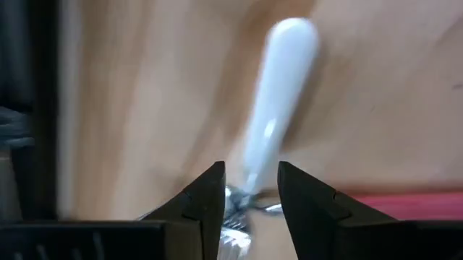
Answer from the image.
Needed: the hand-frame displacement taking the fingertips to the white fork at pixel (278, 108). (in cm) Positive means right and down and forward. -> [0.9, -3.1, -0.1]
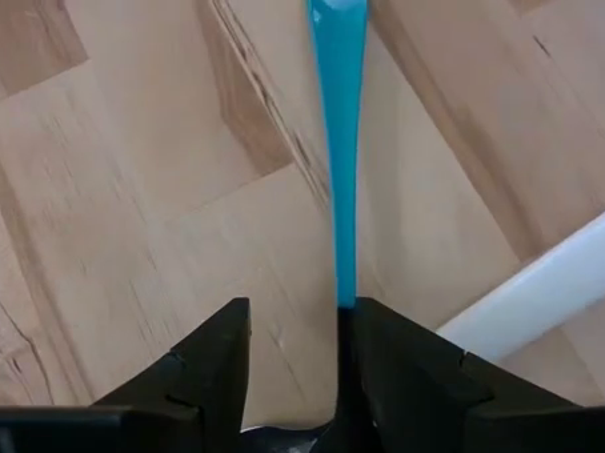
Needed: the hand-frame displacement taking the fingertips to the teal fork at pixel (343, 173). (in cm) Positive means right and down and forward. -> [1.0, -3.3, 1.8]
